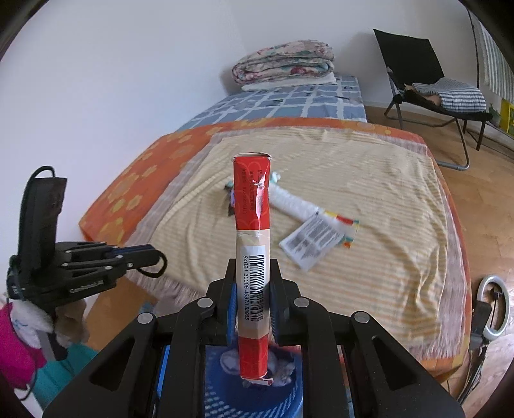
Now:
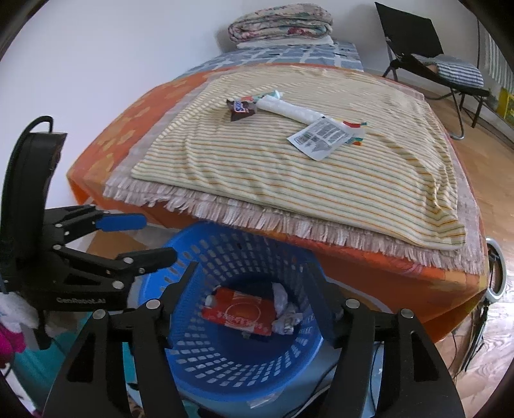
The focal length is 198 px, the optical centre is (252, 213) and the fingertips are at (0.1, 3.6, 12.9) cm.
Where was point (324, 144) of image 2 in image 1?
[314, 248]
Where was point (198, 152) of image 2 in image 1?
[199, 247]
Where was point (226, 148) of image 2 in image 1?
[223, 248]
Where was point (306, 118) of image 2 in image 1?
[300, 215]
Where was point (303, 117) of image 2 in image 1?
[297, 213]
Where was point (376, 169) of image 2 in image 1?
[360, 274]
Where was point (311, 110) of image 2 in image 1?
[305, 201]
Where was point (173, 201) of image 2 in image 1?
[179, 299]
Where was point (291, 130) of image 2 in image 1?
[284, 229]
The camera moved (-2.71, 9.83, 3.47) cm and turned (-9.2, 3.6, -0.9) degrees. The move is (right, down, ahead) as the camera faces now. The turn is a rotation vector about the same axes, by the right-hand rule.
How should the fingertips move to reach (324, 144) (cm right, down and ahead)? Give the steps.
Match in image 1: (314, 248)
Lens distortion: too large to triangulate
Depth by eye ≈ 23.9 cm
Right of the camera ≈ 9.5 cm
Down from the camera ≈ -9.2 cm
Offset = (right, down, depth) - fingertips = (9.5, -9.2, 23.9) - (0.1, 3.6, 12.9) = (9.4, -12.8, 11.0) cm
Would the fingertips close on that exact spot? no
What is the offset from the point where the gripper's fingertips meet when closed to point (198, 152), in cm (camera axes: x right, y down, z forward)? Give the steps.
Match in image 1: (199, 247)
Lens distortion: too large to triangulate
Depth by eye ≈ 28.6 cm
Right of the camera ≈ -8.4 cm
Down from the camera ≈ -9.4 cm
Offset = (right, down, depth) - fingertips = (-8.4, -9.4, 28.6) - (0.1, 3.6, 12.9) = (-8.5, -13.0, 15.7) cm
Would the fingertips close on that exact spot? no
